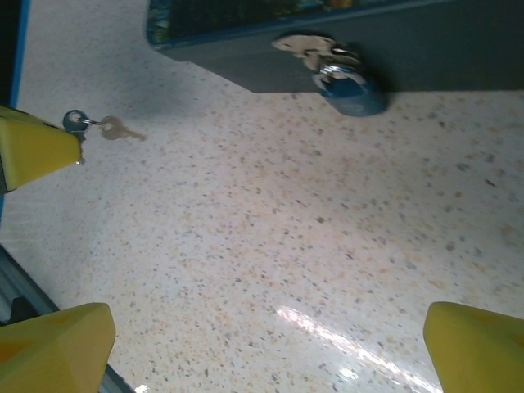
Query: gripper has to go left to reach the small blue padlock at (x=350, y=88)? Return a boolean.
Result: False
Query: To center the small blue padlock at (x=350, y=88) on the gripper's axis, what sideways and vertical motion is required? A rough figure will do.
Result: Right by 1in and up by 2in.
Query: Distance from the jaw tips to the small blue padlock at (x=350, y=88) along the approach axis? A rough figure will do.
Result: About 3in.
